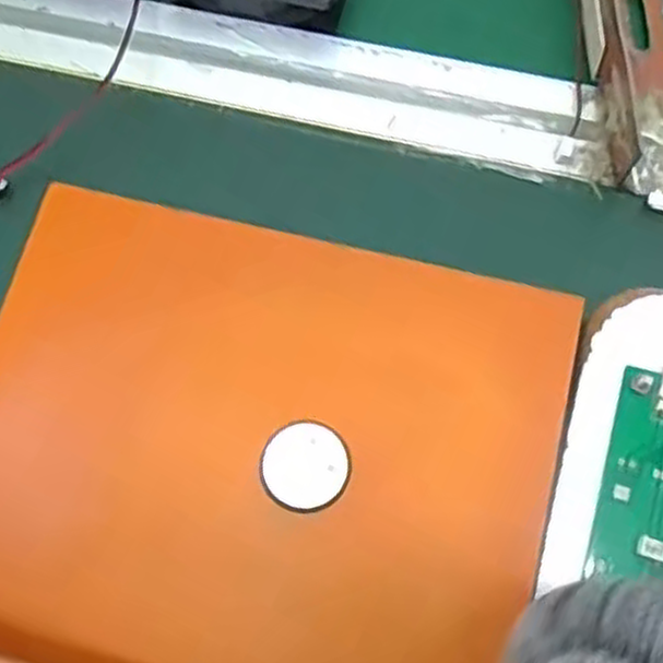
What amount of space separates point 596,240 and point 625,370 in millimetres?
78

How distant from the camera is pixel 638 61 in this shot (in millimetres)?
338

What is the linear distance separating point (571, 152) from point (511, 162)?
0.93 inches

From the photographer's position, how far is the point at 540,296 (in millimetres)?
295

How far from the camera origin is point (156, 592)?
0.280 meters

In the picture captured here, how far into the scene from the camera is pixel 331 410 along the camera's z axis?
0.299 meters

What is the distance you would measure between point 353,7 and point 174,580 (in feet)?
0.866

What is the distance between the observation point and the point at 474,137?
13.25 inches

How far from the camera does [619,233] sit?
1.095 ft

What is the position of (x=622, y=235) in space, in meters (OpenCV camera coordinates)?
(0.118, -0.039, 0.334)

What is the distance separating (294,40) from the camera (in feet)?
1.154

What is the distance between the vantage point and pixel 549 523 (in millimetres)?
274

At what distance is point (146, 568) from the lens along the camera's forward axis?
0.281 metres

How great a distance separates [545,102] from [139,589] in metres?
0.243

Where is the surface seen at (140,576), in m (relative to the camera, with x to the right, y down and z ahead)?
(-0.063, 0.081, 0.280)

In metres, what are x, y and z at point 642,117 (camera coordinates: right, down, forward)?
(0.125, -0.086, 0.329)

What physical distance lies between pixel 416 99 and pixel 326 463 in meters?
0.158

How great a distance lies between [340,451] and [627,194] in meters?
0.151
